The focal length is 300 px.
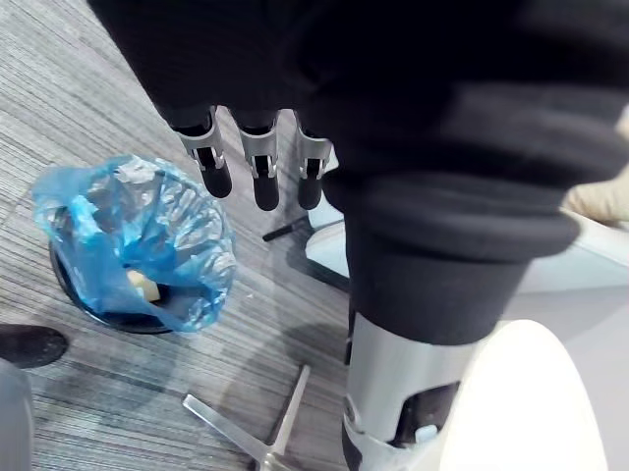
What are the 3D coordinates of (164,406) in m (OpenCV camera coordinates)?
(-0.313, 0.324, 0.598)

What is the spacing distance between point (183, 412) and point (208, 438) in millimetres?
82

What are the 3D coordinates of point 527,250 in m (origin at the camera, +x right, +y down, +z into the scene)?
(0.043, 0.001, 0.062)

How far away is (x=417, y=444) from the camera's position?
9.4 cm

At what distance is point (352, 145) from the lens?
6.4 cm

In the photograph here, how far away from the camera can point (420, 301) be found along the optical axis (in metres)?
0.068

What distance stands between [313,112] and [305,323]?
2.644 feet

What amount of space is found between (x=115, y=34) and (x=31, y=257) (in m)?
0.639

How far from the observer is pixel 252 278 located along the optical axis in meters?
0.757

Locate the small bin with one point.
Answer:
(74, 295)

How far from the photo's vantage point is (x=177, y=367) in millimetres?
621

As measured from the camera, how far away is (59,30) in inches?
22.91

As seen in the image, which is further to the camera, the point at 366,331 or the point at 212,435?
the point at 212,435

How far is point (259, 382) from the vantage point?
724 mm

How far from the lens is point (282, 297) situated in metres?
0.800

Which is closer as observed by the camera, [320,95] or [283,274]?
[320,95]

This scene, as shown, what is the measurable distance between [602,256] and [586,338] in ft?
1.085

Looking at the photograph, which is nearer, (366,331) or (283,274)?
(366,331)
